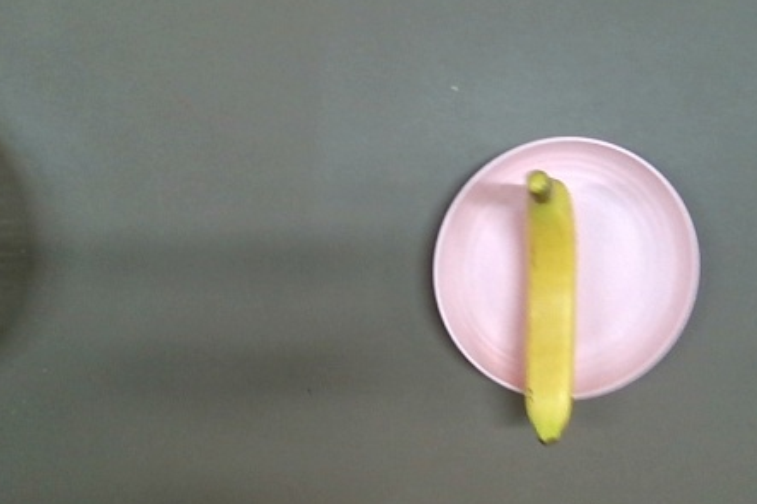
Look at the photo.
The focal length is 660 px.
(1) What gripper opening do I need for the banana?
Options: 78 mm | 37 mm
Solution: 37 mm
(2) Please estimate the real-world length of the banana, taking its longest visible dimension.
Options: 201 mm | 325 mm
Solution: 201 mm
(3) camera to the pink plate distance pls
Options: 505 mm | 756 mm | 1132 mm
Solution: 505 mm
